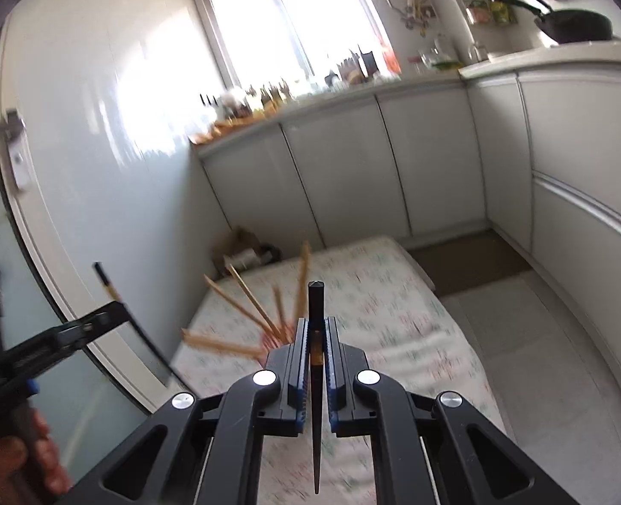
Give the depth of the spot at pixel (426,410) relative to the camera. ~6.3 cm
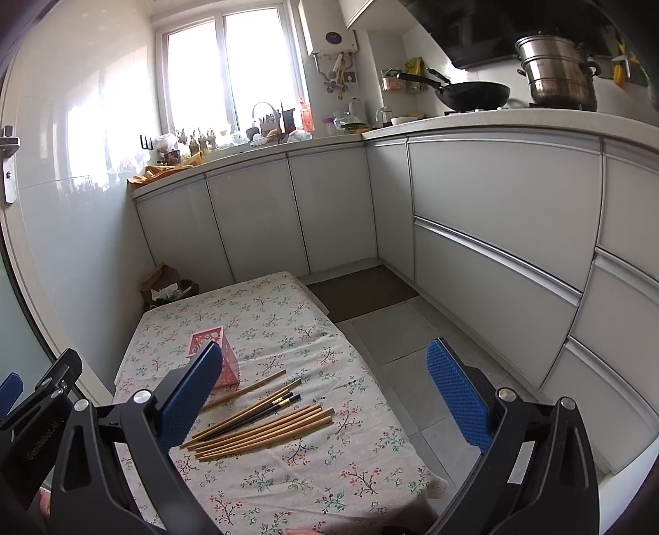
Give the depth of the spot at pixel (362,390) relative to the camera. ~39.7 cm
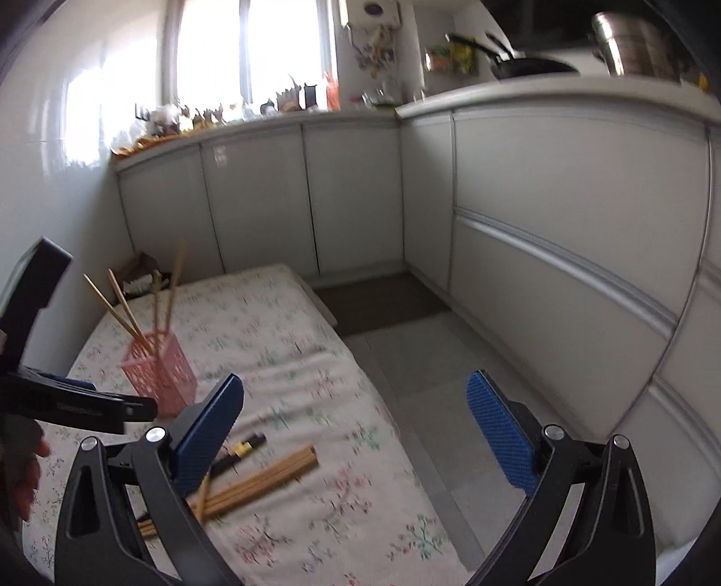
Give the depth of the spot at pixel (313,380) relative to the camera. ~35.3 cm
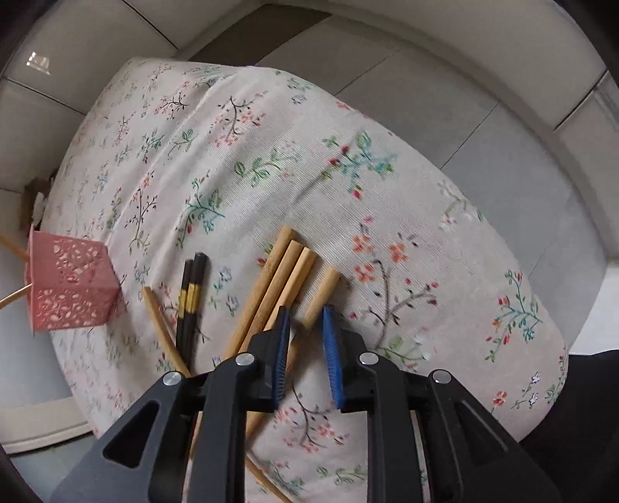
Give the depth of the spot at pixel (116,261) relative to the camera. ~18.4 cm
